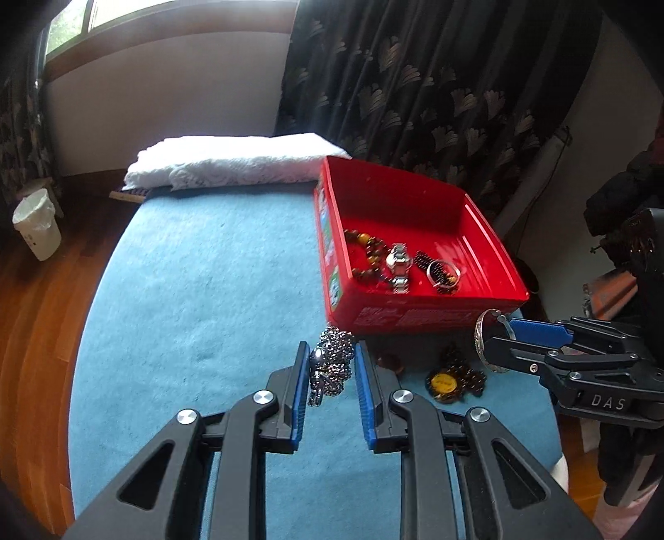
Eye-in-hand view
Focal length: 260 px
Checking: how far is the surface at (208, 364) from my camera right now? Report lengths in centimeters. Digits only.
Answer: 18.5
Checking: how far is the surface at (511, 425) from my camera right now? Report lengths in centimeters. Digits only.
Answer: 20.8
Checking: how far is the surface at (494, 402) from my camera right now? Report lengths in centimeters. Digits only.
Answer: 22.4
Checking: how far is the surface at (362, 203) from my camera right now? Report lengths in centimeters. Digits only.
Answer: 37.9
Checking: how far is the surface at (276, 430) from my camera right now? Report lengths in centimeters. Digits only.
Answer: 6.8
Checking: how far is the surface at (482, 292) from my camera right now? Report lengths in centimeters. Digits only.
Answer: 33.0
